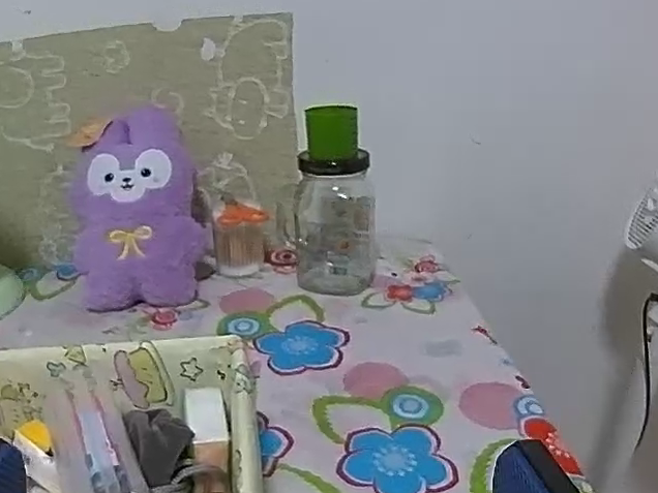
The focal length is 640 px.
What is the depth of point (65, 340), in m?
0.600
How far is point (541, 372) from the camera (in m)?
0.873
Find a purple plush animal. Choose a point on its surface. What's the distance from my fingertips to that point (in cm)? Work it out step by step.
Where the fingertips would meet: at (263, 447), depth ≈ 12.9 cm
Purple plush animal: at (139, 247), depth ≈ 63.5 cm
Ahead = object depth - fingertip depth = 63.5 - 12.9 = 50.6 cm
Right of the fingertips ≈ -12.1 cm
Down from the fingertips ≈ -6.1 cm
Distance = √(ahead² + right² + down²) = √(50.6² + (-12.1)² + (-6.1)²) = 52.4 cm
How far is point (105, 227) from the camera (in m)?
0.642
